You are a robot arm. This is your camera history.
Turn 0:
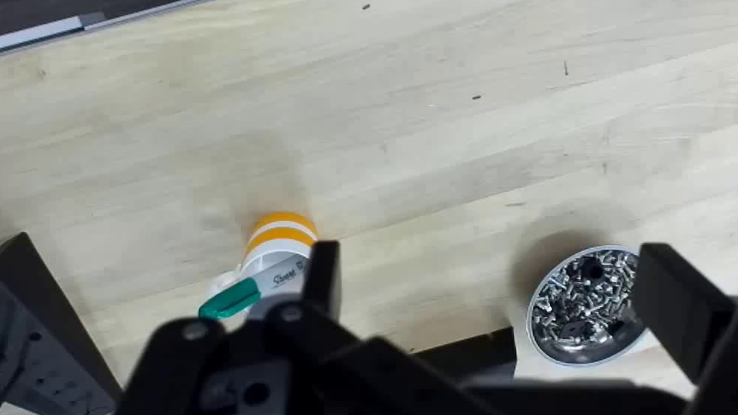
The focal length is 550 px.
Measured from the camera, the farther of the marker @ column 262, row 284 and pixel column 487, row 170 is pixel column 487, row 170.
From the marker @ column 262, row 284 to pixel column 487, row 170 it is 23.4 cm.
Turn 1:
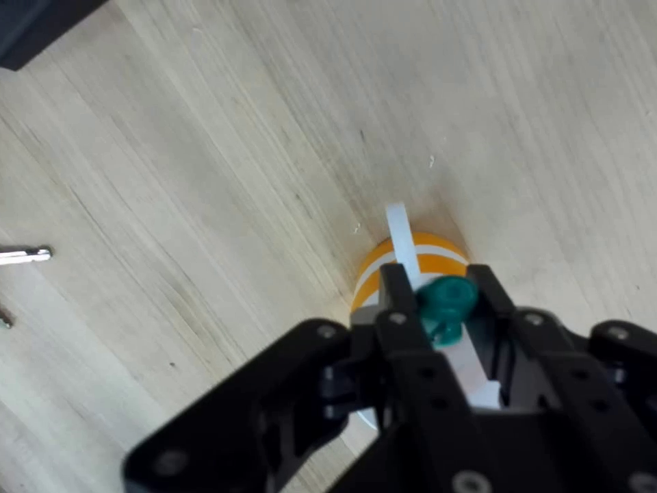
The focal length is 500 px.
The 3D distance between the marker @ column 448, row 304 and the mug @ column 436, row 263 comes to 7.4 cm.
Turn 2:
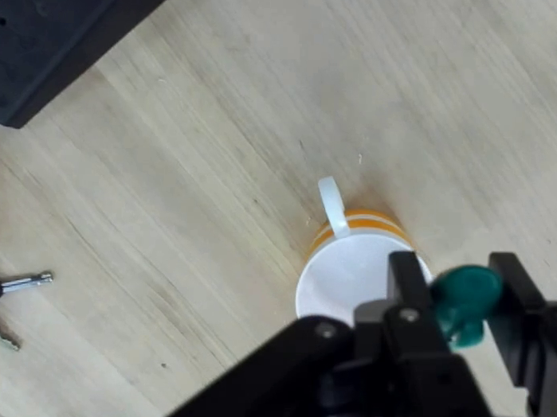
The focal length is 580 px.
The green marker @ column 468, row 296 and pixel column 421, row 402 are 6.5 cm apart.
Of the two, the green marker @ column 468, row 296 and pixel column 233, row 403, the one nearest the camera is pixel column 233, row 403.
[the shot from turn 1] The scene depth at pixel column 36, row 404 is 32.5 cm.
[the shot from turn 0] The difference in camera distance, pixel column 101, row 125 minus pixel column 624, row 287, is -10.5 cm.
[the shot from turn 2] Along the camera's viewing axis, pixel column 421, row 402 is 8.9 cm out.
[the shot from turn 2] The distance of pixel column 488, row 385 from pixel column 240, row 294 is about 18.3 cm.
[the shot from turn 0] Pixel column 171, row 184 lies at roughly 49.0 cm from the camera.
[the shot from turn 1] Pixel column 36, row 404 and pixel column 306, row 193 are 22.3 cm apart.
